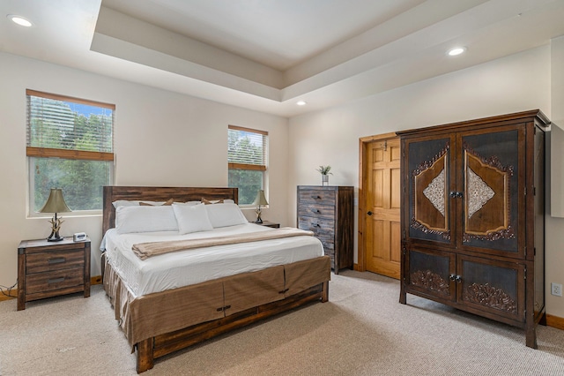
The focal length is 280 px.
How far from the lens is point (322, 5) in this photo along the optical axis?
297cm

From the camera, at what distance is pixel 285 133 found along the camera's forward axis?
5633 mm

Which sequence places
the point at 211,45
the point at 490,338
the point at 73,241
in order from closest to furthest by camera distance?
the point at 490,338 → the point at 73,241 → the point at 211,45

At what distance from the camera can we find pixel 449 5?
104 inches

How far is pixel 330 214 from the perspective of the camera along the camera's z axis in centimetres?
433

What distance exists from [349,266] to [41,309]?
389 cm

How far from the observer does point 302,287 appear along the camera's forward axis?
289cm

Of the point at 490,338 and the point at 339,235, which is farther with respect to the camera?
the point at 339,235

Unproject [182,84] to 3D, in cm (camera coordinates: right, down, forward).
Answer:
(-137, -143, 386)

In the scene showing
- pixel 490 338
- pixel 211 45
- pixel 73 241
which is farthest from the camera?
pixel 211 45

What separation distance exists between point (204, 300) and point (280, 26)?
10.2ft

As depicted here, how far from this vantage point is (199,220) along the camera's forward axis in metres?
3.53

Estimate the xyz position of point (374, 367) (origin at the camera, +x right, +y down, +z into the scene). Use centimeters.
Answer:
(66, 129, 201)

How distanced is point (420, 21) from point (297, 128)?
289cm

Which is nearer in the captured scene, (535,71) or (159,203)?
(535,71)

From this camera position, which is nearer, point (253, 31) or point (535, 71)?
point (535, 71)

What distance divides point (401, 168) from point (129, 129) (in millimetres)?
3577

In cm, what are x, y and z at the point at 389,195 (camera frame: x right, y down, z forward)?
(159, 11, 412)

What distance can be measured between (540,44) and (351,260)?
341 cm

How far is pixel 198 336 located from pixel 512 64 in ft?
13.1

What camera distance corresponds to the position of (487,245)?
258 cm

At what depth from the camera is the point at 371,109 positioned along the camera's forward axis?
4.25 metres

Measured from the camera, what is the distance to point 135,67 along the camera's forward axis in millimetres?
3336
